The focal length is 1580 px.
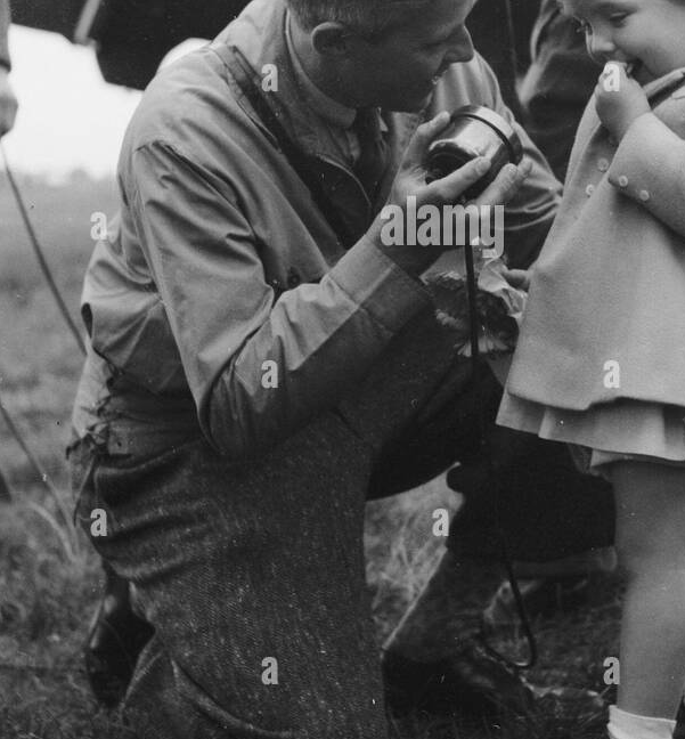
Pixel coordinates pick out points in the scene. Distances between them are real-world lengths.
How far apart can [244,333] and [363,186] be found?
1.22 feet

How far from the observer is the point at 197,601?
2240 millimetres

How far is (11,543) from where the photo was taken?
333cm

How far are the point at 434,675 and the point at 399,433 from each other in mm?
380

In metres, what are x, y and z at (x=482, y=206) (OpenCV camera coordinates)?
(0.17, -0.20, 1.90)

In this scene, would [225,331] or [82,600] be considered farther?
[82,600]

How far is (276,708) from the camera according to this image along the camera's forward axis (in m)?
2.18

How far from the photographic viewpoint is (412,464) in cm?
244

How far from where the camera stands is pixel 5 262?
281 inches

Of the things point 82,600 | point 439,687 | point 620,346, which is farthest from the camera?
point 82,600

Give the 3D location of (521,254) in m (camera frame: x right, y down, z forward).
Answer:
(0.27, -0.17, 2.39)

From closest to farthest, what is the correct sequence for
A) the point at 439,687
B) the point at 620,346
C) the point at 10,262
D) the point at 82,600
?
the point at 620,346 → the point at 439,687 → the point at 82,600 → the point at 10,262

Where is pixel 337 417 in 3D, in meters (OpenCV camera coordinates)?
(-0.01, 0.07, 2.26)

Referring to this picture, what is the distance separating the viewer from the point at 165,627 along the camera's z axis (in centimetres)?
226

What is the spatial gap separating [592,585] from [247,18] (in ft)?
3.87

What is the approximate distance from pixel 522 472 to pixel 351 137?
1.97 ft

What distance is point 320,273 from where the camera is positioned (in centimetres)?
216

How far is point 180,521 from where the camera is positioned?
2255 mm

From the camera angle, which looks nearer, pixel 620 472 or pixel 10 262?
pixel 620 472

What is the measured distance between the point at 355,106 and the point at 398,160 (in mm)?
163

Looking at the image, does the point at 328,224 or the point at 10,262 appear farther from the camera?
the point at 10,262

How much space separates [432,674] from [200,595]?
1.36ft

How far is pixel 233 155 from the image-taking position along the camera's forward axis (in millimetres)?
2102
